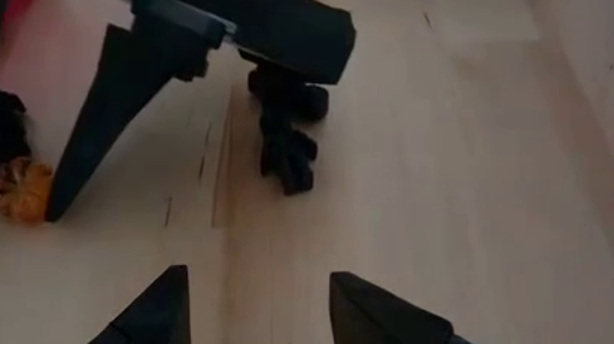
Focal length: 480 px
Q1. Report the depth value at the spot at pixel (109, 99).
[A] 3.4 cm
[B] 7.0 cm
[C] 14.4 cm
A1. C

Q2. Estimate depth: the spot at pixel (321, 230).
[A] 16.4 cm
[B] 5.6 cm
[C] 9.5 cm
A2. A

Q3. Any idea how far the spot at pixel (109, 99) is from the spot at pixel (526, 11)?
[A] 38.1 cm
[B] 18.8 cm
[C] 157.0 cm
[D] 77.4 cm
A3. B

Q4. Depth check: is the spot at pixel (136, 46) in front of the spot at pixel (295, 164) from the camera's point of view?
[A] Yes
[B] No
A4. A

